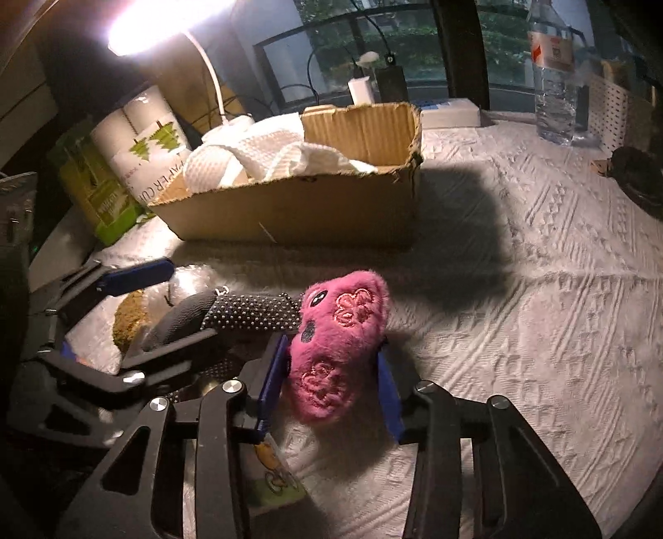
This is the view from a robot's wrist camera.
what depth is the surface at (377, 207) at
Report lengths in millimetres. Roughly is fine.
143 mm
Could you tell me how far apart the surface at (377, 70) and the surface at (543, 221) really are (millimetres)? Roughly is fine.
277 mm
How far away does the surface at (243, 299) sit from the point where this was shot (millimetres)? Roughly is fine.
138 mm
